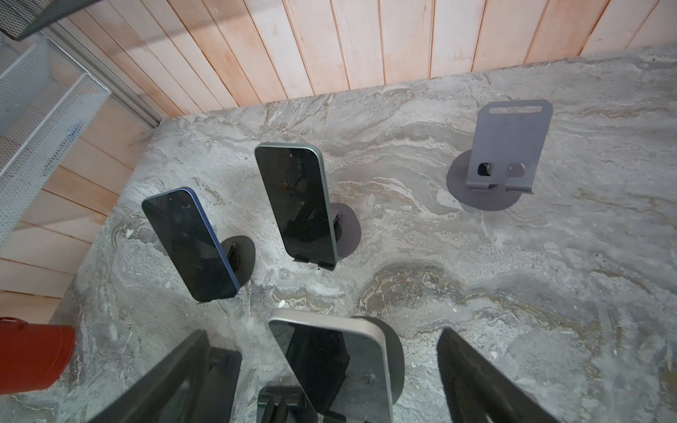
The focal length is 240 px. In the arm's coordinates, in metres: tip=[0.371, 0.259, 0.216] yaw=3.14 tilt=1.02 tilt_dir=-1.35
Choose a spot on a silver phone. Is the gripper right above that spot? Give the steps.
Silver phone: pixel (332, 348)
Going straight down, the gripper lands at: (351, 346)
Error right in the picture: about -0.014 m
Error up in the picture: about -0.001 m
Picture right, in the arm's axes = (cos(yaw), sin(yaw)) = (cos(3.14), sin(3.14)) = (-1.000, 0.002)
Picture up, in the arm's axes = (-sin(yaw), cos(yaw)) = (-0.002, -1.000)
Move = error right * picture right + error up * picture up = -0.014 * (-1.000, 0.002) + (-0.001) * (-0.002, -1.000) = (0.014, 0.001) m
New position = tip + move = (0.371, 0.259) + (0.014, 0.001) = (0.385, 0.260) m
Length of the move = sqrt(0.014^2 + 0.001^2) = 0.014 m
Lined up (within 0.02 m)? 0.014 < 0.02, so yes
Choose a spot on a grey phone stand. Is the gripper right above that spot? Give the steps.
Grey phone stand: pixel (492, 172)
Going straight down, the gripper lands at: (351, 346)
Error right in the picture: about 0.135 m
Error up in the picture: about 0.153 m
Picture right, in the arm's axes = (cos(yaw), sin(yaw)) = (cos(3.14), sin(3.14)) = (-1.000, 0.002)
Picture up, in the arm's axes = (-sin(yaw), cos(yaw)) = (-0.002, -1.000)
Move = error right * picture right + error up * picture up = 0.135 * (-1.000, 0.002) + 0.153 * (-0.002, -1.000) = (-0.135, -0.153) m
New position = tip + move = (0.371, 0.259) + (-0.135, -0.153) = (0.236, 0.106) m
Length of the move = sqrt((-0.135)^2 + (-0.153)^2) = 0.204 m
Lined up (within 0.02 m)? 0.204 >= 0.02, so no
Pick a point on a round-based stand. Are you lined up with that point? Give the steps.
Round-based stand: pixel (238, 247)
Going straight down, the gripper lands at: (351, 346)
Error right in the picture: about -0.216 m
Error up in the picture: about 0.134 m
Picture right, in the arm's axes = (cos(yaw), sin(yaw)) = (cos(3.14), sin(3.14)) = (-1.000, 0.002)
Picture up, in the arm's axes = (-sin(yaw), cos(yaw)) = (-0.002, -1.000)
Move = error right * picture right + error up * picture up = -0.216 * (-1.000, 0.002) + 0.134 * (-0.002, -1.000) = (0.216, -0.134) m
New position = tip + move = (0.371, 0.259) + (0.216, -0.134) = (0.587, 0.125) m
Length of the move = sqrt(0.216^2 + (-0.134)^2) = 0.254 m
Lined up (within 0.02 m)? 0.254 >= 0.02, so no
